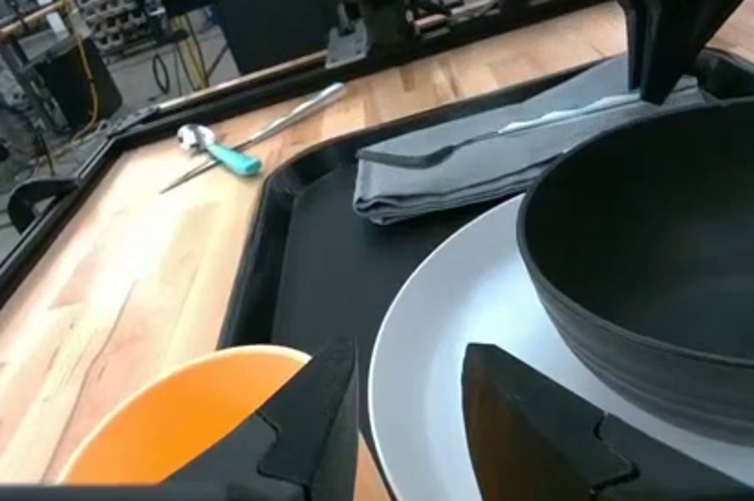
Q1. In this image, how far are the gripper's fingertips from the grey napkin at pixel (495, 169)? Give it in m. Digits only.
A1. 0.304

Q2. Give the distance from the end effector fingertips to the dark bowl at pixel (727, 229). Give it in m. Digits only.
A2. 0.215

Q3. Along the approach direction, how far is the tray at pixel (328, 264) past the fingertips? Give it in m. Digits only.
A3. 0.262

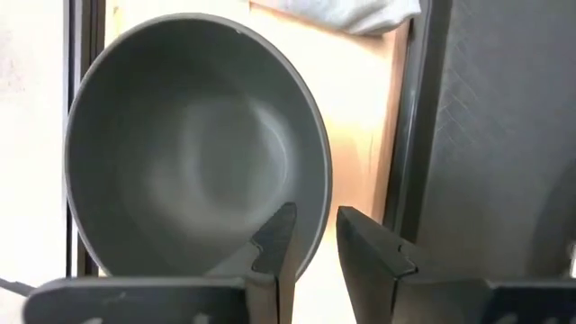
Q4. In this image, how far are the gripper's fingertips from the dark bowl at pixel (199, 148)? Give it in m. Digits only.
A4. 0.125

